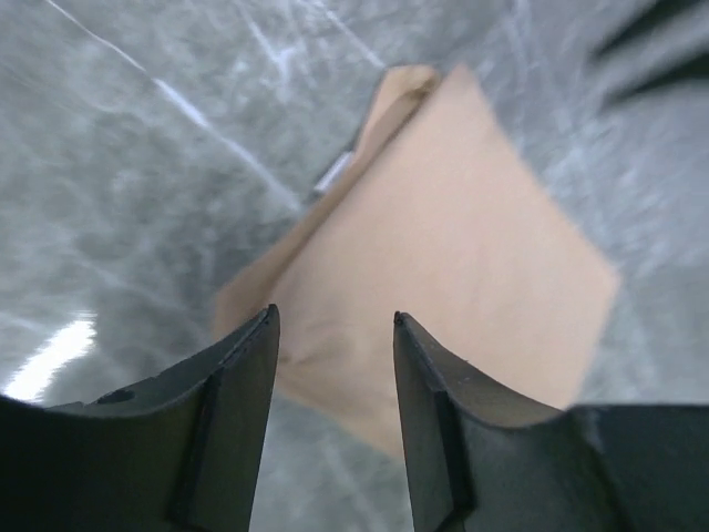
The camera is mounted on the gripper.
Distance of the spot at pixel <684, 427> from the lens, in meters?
0.032 m, roughly.
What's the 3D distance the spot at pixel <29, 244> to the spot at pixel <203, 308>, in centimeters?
About 7.9 cm.
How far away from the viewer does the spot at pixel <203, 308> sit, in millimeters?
Around 220 mm.
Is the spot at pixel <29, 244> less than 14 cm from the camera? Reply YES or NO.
NO
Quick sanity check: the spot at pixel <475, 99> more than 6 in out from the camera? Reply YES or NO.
YES
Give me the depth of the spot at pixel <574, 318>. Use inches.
Approximately 12.4 in.
